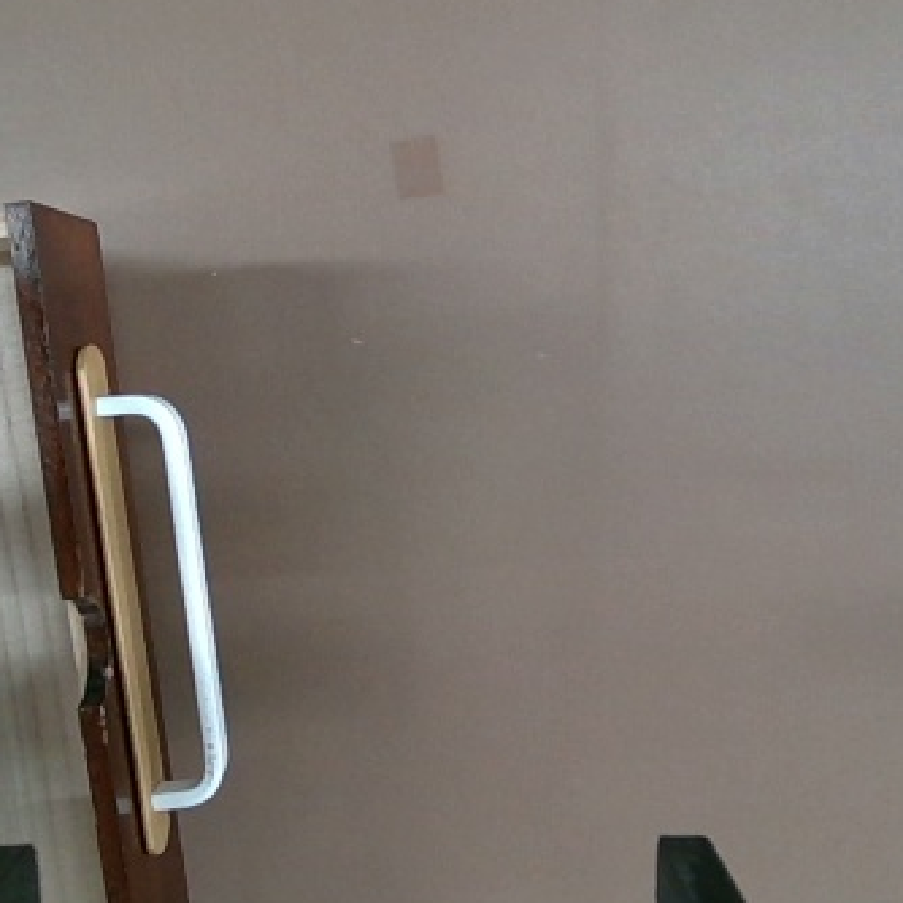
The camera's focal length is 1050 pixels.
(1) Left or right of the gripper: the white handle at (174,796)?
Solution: left
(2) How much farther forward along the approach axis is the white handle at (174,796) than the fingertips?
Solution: 24.8 cm
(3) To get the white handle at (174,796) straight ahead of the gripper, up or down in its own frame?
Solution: down
